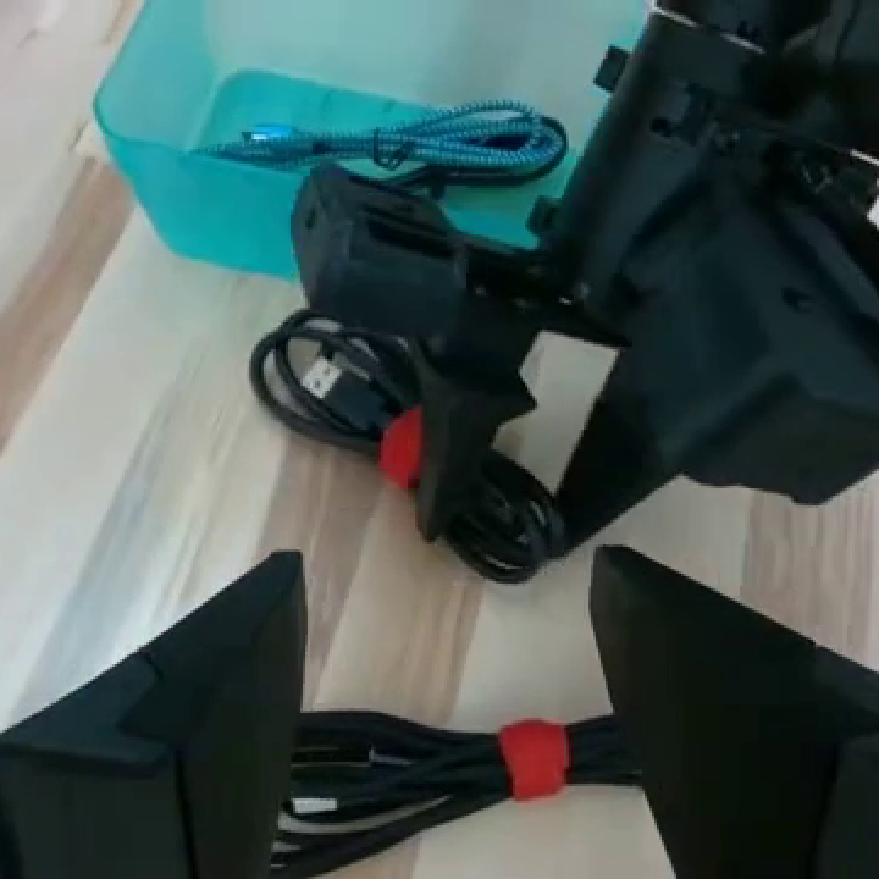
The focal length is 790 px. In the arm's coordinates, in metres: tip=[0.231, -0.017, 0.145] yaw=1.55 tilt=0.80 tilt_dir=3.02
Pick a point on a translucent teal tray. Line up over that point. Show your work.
Translucent teal tray: pixel (230, 64)
Going straight down, the gripper lands at: (365, 715)
Gap right in the picture ≈ -0.062 m
Gap up in the picture ≈ 0.283 m
Picture right, in the arm's axes = (cos(yaw), sin(yaw)) = (cos(1.55), sin(1.55)) = (0.021, 1.000)
Picture up, in the arm's axes = (-sin(yaw), cos(yaw)) = (-1.000, 0.021)
Move = gap right × picture right + gap up × picture up = -0.062 × (0.021, 1.000) + 0.283 × (-1.000, 0.021) = (-0.284, -0.056) m
Goal = tip + move = (0.231, -0.017) + (-0.284, -0.056) = (-0.053, -0.073) m
Distance to move = √((-0.284)² + (-0.056)²) = 0.289 m
Lined up already (within 0.02 m)? 0.289 ≥ 0.02, so no
